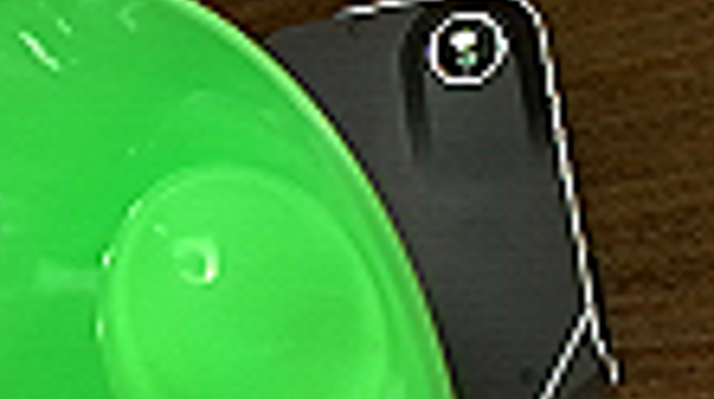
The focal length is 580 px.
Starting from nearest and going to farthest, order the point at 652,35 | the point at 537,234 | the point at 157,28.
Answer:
the point at 157,28 < the point at 537,234 < the point at 652,35

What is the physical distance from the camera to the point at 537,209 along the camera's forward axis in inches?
17.19

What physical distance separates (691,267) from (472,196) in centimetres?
36.8

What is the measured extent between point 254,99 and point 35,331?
106 mm

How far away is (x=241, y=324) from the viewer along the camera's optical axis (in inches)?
6.62

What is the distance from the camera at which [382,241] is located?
113mm

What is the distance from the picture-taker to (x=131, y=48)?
147 mm

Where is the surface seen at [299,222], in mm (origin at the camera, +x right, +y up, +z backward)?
(-16, -6, -162)

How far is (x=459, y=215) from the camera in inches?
17.53

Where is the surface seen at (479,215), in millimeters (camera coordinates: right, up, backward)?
(92, -12, -444)

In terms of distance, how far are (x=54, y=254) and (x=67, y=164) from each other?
3.0 centimetres

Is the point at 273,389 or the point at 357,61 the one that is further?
the point at 357,61

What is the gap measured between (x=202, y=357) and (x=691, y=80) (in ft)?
2.160

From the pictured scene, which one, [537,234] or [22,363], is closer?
[22,363]

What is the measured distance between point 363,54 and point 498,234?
0.192 metres

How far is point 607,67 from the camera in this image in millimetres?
672

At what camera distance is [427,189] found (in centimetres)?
46.1

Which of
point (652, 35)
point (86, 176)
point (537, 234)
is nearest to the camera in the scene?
point (86, 176)

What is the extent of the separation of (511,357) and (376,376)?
28.3 centimetres

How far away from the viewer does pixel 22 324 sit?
0.572 feet

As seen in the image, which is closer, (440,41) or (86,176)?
(86,176)

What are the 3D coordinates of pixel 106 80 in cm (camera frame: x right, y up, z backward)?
(-7.0, 3.3, -15.9)

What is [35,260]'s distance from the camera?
176 millimetres
